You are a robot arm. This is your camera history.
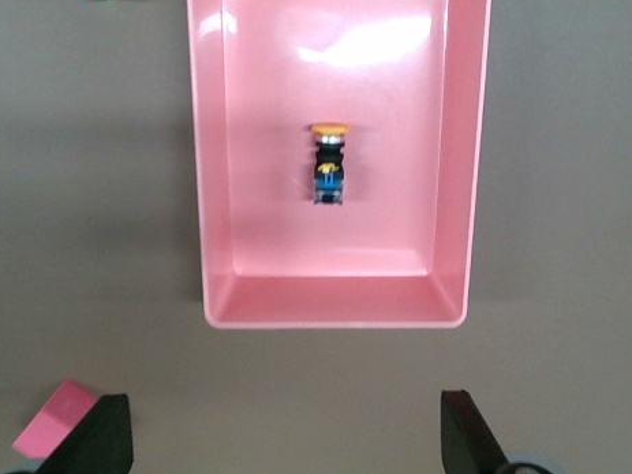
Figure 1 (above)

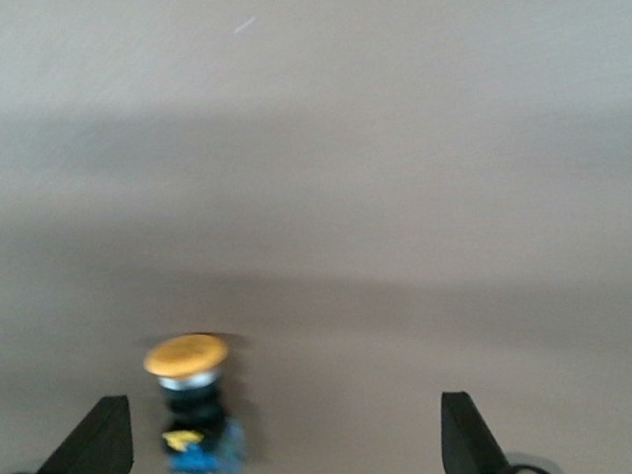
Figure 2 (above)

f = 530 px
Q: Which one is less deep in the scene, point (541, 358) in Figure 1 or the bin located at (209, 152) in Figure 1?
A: From the camera's viewpoint, the closer of point (541, 358) in Figure 1 and the bin located at (209, 152) in Figure 1 is the bin located at (209, 152) in Figure 1.
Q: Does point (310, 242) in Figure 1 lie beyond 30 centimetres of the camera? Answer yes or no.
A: yes
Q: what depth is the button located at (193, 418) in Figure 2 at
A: In camera coordinates, the button located at (193, 418) in Figure 2 has a depth of 27.1 centimetres.
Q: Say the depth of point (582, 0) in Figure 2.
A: The distance between the lens and point (582, 0) in Figure 2 is 22.7 centimetres.
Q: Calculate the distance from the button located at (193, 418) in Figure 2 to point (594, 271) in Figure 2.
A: The Euclidean distance from the button located at (193, 418) in Figure 2 to point (594, 271) in Figure 2 measures 21.2 centimetres.
